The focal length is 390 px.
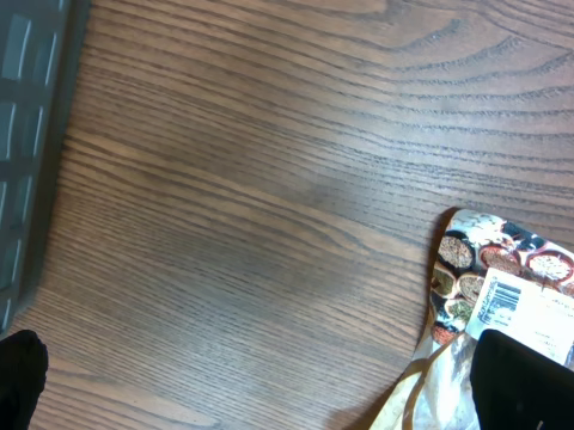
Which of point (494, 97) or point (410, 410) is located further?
point (410, 410)

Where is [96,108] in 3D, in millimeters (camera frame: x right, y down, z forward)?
(-118, -66, 230)

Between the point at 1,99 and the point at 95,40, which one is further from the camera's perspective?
the point at 95,40

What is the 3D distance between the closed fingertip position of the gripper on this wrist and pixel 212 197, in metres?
0.155

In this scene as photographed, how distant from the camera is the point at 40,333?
25.8cm

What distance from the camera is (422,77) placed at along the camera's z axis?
22.3cm

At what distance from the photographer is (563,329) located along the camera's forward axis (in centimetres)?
24.6

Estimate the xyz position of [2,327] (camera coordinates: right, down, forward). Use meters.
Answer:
(-0.163, 0.065, 0.207)

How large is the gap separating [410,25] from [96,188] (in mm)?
209

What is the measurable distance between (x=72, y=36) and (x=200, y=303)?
0.177 meters

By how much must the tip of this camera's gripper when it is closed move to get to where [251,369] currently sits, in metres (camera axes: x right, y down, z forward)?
(-0.014, 0.069, 0.163)

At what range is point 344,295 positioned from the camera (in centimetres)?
24.7

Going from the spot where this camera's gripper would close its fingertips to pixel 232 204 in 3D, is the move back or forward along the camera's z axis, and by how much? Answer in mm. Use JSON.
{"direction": "forward", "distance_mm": 144}

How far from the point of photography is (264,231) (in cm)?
24.1

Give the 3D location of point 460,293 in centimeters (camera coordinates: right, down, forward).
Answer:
(10.4, 4.7, 24.4)

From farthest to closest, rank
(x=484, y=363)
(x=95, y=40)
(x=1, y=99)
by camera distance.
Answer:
(x=95, y=40) → (x=1, y=99) → (x=484, y=363)

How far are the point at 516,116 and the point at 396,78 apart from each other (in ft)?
0.226

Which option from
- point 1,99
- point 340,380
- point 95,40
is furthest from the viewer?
point 340,380

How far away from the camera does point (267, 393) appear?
0.260 meters

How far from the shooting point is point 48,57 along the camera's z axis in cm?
17.9

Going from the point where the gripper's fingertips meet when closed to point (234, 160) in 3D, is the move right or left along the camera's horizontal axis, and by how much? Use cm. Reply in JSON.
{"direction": "left", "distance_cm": 2.2}

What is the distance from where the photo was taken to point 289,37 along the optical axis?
22.1cm

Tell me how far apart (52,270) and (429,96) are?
0.262 metres

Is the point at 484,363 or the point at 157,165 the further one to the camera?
the point at 157,165

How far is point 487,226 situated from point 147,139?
0.207 metres

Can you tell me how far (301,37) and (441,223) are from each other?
0.443ft

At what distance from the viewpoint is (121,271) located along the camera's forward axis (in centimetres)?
24.8
